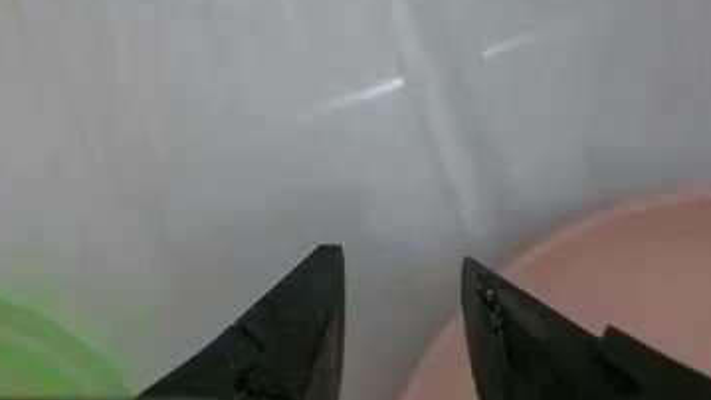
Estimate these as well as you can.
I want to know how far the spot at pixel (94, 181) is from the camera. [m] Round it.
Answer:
0.19
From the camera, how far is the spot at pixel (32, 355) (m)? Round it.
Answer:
0.19
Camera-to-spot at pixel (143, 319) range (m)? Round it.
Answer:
0.19
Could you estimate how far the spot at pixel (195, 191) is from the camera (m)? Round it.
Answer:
0.19
